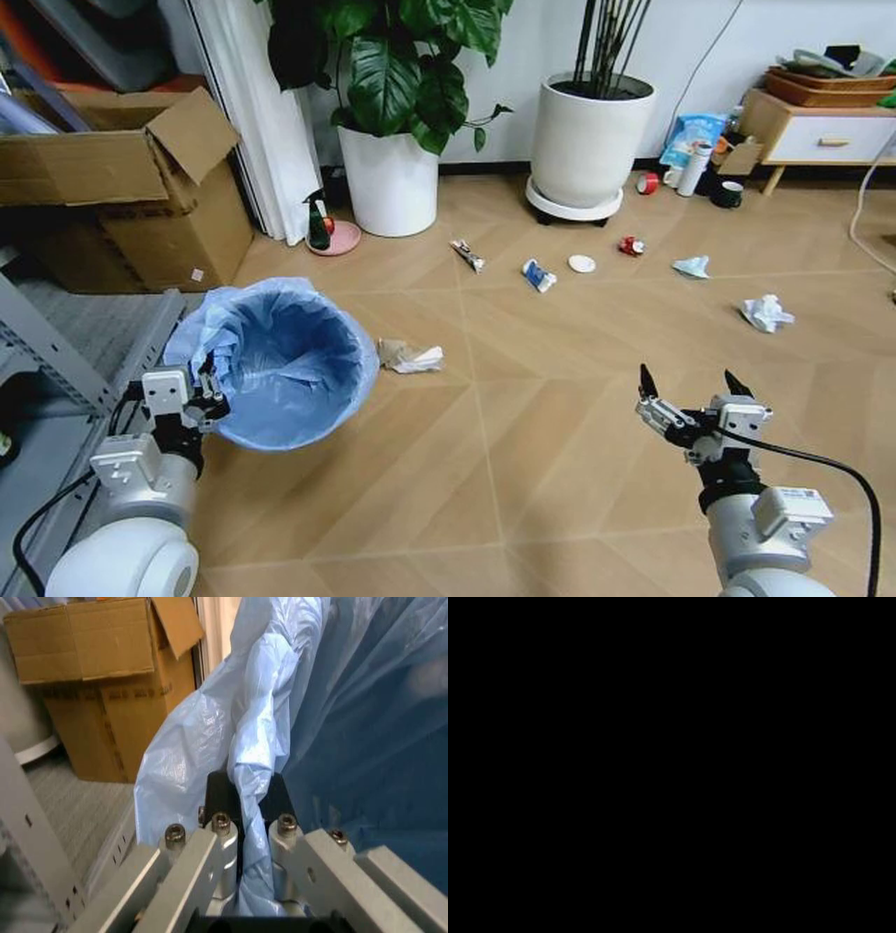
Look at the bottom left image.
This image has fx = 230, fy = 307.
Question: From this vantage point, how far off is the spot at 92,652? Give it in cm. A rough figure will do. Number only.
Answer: 70

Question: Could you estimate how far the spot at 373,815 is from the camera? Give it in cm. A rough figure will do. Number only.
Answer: 22

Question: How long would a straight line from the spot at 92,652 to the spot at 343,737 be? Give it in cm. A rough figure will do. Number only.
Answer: 75

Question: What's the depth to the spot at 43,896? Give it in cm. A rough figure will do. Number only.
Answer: 41

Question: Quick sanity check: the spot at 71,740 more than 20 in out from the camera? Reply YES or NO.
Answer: YES

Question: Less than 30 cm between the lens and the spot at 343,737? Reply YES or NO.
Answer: YES

